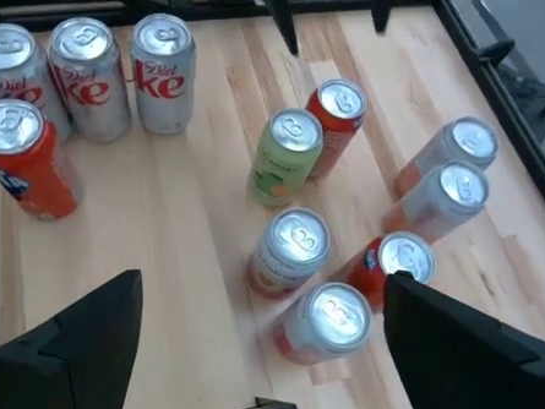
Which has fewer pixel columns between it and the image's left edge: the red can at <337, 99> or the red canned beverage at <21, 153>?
The red canned beverage

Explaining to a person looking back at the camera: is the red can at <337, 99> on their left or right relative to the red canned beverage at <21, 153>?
Left

